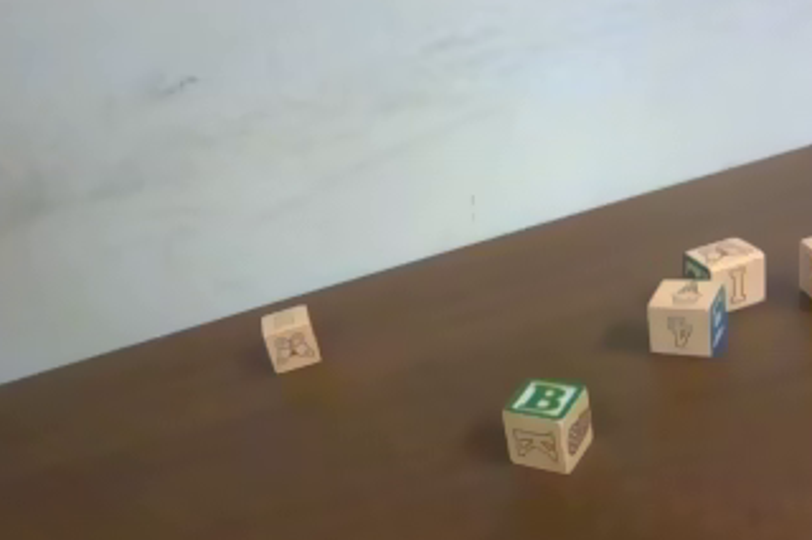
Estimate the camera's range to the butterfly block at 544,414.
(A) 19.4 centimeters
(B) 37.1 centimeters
B
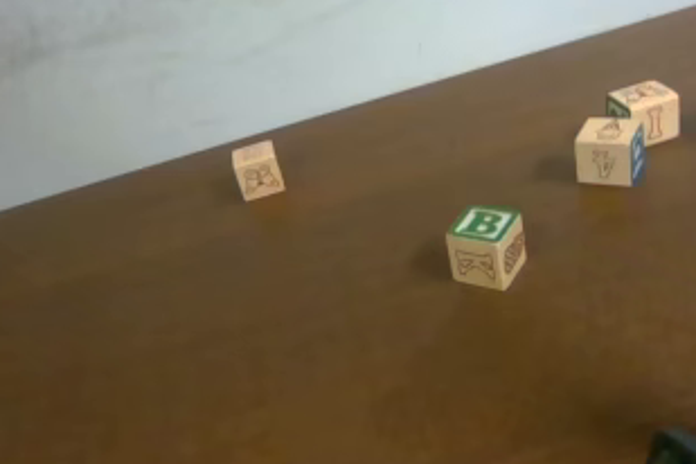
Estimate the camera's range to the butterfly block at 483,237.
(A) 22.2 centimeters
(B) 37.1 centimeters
B
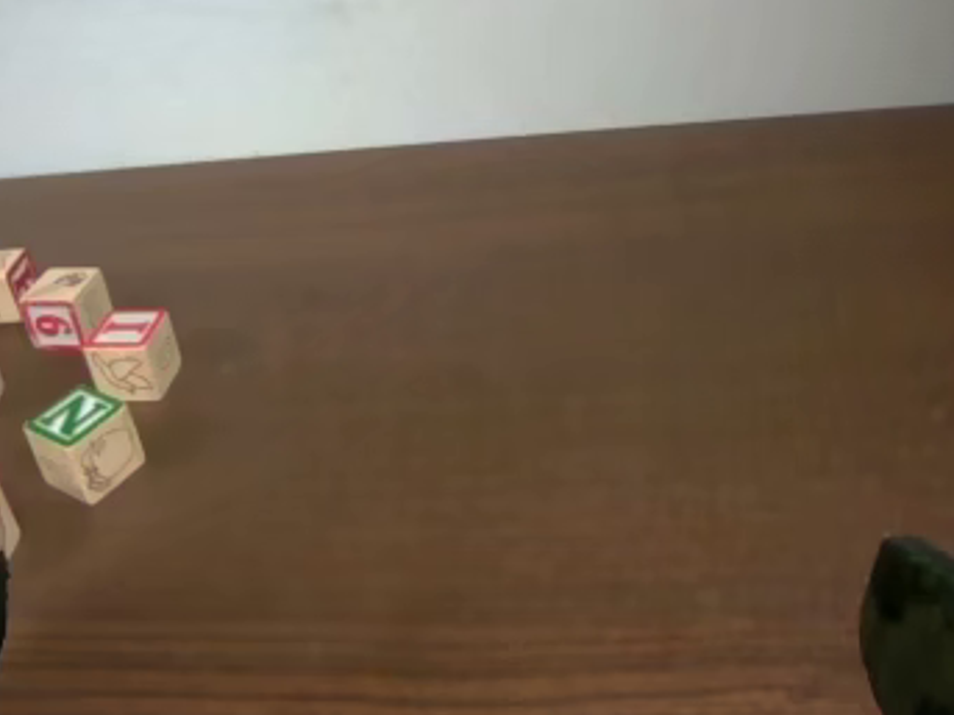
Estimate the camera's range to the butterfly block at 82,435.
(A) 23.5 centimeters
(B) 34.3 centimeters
B
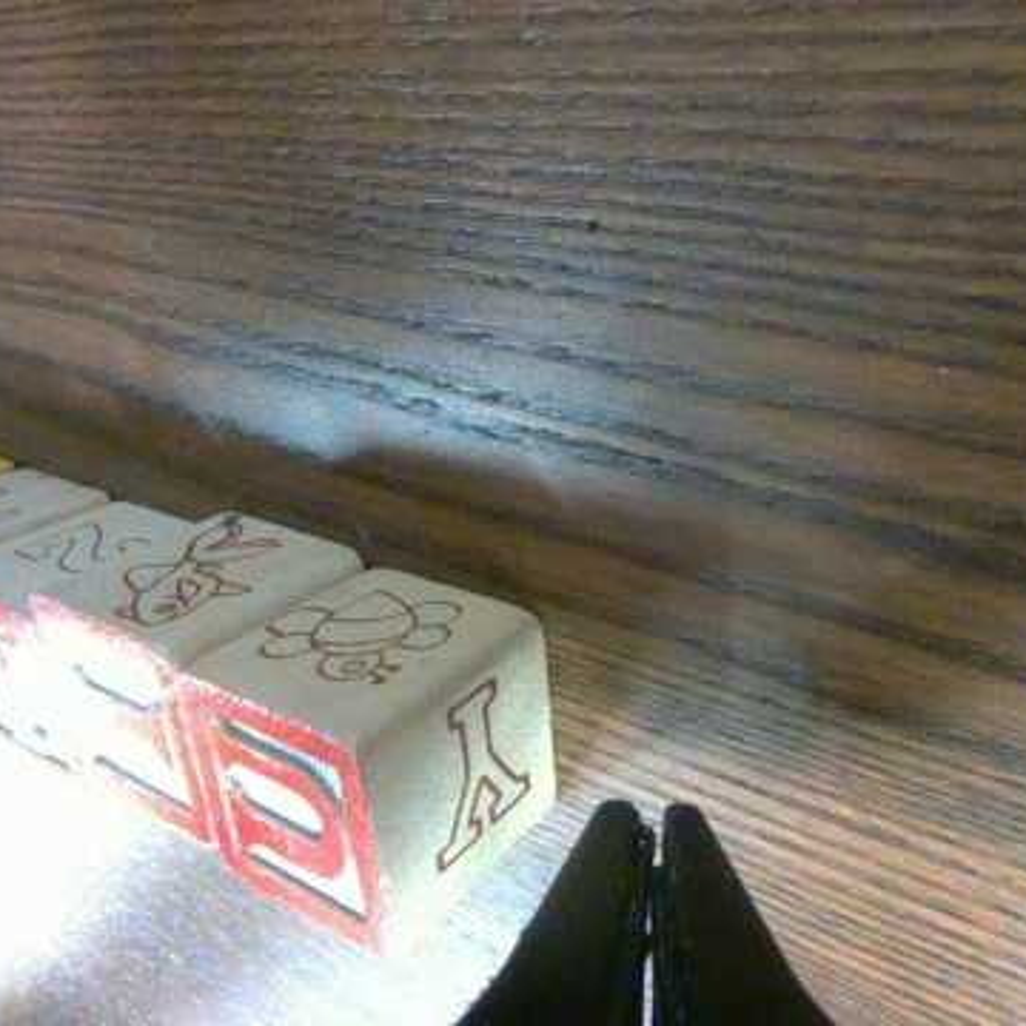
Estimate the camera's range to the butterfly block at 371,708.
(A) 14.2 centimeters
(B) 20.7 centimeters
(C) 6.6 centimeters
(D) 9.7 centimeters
D
